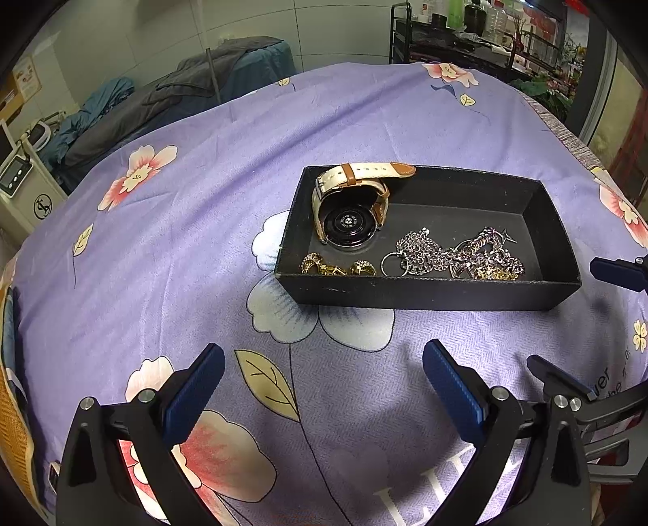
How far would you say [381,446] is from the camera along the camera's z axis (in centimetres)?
11.5

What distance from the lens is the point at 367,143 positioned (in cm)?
23.6

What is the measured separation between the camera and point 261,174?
0.756 ft

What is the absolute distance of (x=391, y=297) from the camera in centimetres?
14.0

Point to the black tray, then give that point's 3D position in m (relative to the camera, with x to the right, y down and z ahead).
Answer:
[425,297], at (0.059, 0.015, 0.134)

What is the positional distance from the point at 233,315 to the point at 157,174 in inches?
8.93

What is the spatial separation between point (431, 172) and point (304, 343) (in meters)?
0.15

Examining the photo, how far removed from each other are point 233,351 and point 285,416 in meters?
0.06

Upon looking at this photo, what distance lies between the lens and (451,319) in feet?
0.47

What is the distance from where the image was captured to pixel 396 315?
0.503ft

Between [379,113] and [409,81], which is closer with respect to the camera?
[379,113]

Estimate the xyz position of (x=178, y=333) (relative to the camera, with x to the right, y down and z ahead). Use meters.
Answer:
(-0.115, 0.049, 0.169)

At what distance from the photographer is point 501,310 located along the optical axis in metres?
0.14

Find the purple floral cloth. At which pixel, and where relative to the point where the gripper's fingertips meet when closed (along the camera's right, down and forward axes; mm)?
(162, 243), offset (-151, -62, 66)

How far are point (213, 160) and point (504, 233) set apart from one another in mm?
307

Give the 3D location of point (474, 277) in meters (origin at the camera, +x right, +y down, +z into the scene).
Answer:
(0.104, 0.003, 0.149)

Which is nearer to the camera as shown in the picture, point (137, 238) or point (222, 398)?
point (222, 398)

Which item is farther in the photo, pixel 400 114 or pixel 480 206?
pixel 400 114

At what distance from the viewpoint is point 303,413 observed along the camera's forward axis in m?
0.13
